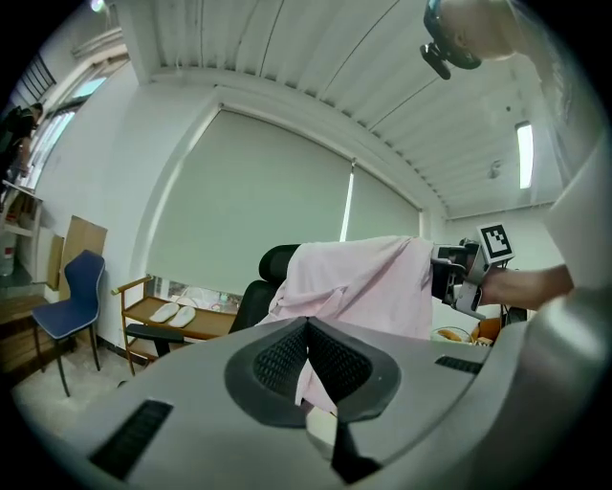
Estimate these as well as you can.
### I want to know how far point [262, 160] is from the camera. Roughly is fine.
4 feet

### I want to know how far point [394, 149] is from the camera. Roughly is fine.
6 feet

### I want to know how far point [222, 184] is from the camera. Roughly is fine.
4 feet

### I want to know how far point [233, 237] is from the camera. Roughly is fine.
4 feet

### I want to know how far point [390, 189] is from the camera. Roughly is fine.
7 feet

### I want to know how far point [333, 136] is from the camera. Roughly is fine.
5 feet

